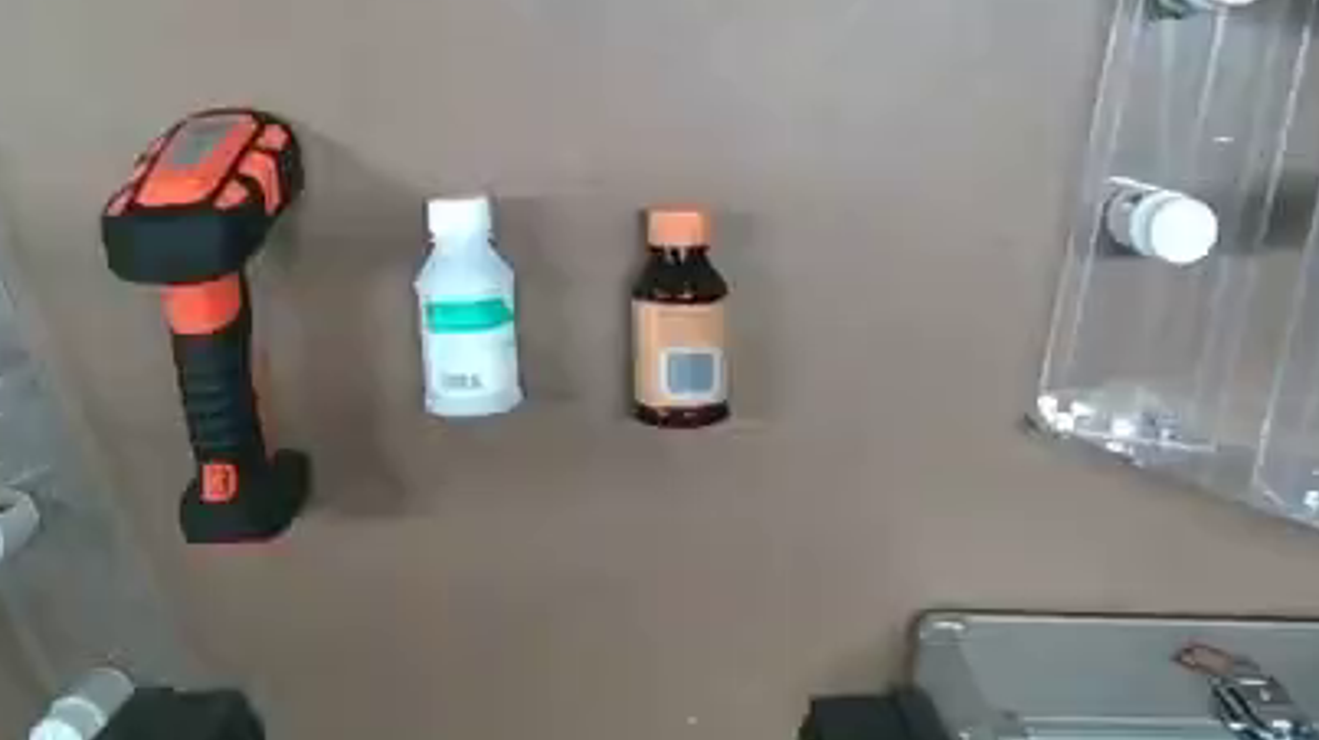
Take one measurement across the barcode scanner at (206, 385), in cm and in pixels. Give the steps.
True size ≈ 19.6 cm
Edge pixels: (200, 113), (210, 542)
Apparent size = sqrt((210 - 200)^2 + (542 - 113)^2) = 429 px
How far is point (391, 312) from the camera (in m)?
0.62
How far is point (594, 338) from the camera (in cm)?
61.8
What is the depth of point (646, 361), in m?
0.58
